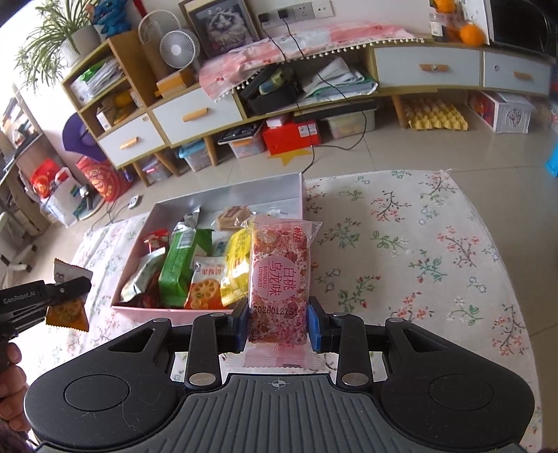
* **far object the red box vs the green pack:** red box
* **longest extent of the red box (cm):** 22.4
* **the floral cloth z-depth (cm):** 26.8
* **true distance the floral cloth at [401, 251] to the red box at [291, 136] (cm):** 84.8
